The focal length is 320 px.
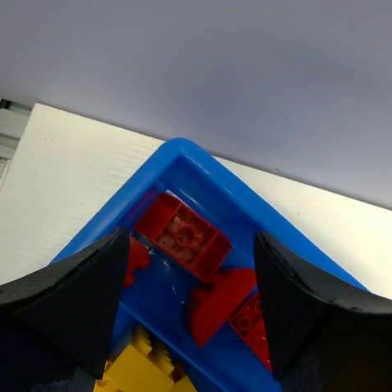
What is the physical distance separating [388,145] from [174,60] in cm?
14.0

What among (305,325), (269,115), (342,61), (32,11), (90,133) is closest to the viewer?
(305,325)

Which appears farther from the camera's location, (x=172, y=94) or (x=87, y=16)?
(x=172, y=94)

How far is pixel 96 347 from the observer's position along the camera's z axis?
0.108 metres

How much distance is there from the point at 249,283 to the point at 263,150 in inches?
3.93

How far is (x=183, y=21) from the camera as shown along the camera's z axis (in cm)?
14.5

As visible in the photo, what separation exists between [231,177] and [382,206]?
18.7 cm

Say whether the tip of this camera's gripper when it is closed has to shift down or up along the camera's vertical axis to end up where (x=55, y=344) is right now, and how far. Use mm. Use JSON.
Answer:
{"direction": "down", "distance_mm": 18}

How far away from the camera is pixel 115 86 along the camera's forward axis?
21.0 cm

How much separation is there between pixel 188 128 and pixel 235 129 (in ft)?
0.121

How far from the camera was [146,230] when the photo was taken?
207 millimetres

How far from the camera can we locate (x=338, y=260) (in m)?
0.267

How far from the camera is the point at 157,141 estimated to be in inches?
10.28

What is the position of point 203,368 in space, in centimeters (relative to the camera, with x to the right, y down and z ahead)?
(0.4, 9.8, 18.0)

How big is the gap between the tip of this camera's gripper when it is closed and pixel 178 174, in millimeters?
63

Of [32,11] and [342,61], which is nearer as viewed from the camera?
[342,61]

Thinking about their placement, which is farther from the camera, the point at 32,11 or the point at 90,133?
the point at 90,133

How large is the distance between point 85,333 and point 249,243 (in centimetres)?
13.9

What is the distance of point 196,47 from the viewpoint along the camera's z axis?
0.159m

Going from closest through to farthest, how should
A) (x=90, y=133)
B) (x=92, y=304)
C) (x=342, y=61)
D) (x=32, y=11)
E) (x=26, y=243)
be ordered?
(x=92, y=304) < (x=342, y=61) < (x=32, y=11) < (x=26, y=243) < (x=90, y=133)

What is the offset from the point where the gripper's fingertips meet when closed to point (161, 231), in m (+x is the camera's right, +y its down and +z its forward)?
(-0.019, 0.004, 0.054)

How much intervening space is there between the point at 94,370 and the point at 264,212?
112mm

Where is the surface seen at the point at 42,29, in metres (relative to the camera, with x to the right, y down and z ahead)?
(-0.084, -0.090, 0.174)

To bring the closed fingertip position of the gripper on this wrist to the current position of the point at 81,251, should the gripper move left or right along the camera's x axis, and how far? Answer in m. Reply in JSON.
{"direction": "left", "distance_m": 0.038}

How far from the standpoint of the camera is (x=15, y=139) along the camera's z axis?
0.853 ft

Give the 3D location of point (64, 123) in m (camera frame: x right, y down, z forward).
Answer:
(-0.103, -0.057, 0.252)

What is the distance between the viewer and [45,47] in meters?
0.188
